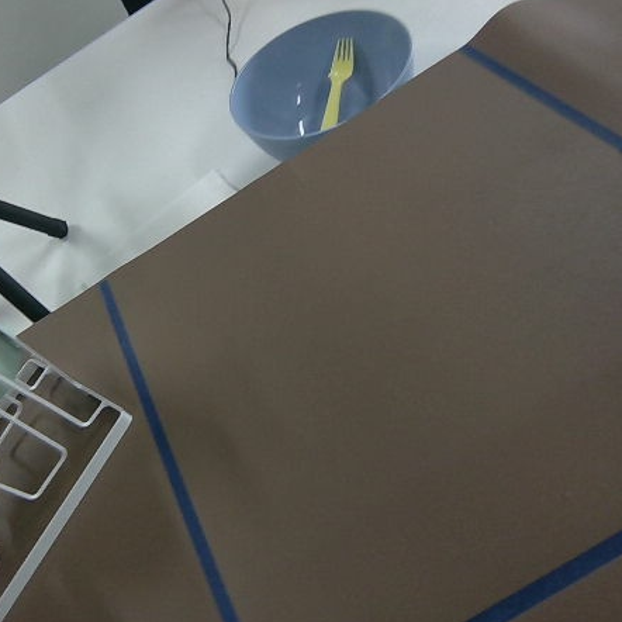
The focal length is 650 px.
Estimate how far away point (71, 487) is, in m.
0.494
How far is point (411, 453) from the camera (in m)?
0.405
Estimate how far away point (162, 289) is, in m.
0.577
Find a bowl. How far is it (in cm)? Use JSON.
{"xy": [279, 93], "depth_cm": 72.8}
